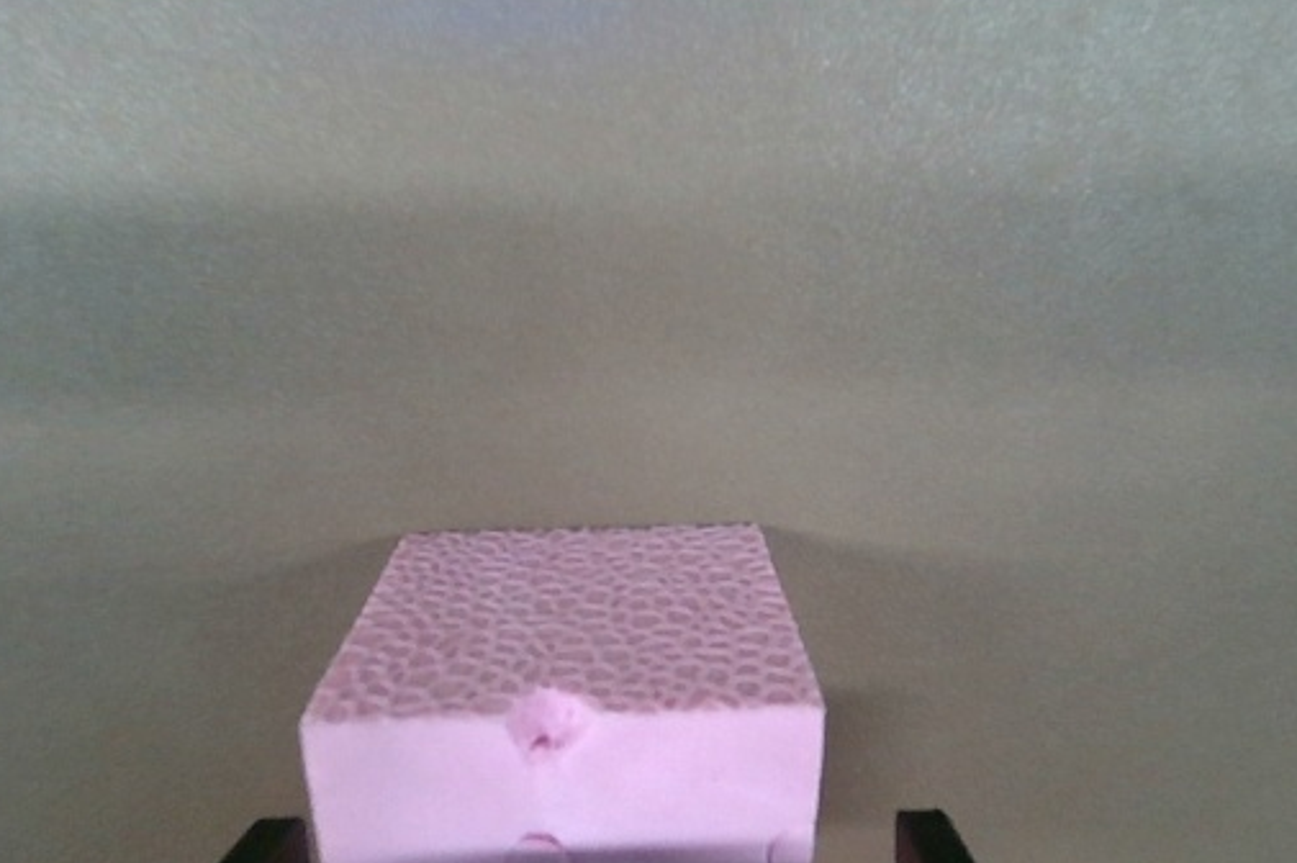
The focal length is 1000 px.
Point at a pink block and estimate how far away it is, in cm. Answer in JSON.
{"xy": [566, 728], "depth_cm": 11.4}
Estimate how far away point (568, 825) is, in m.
0.116
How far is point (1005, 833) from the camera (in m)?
0.191
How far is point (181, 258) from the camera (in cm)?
15.5
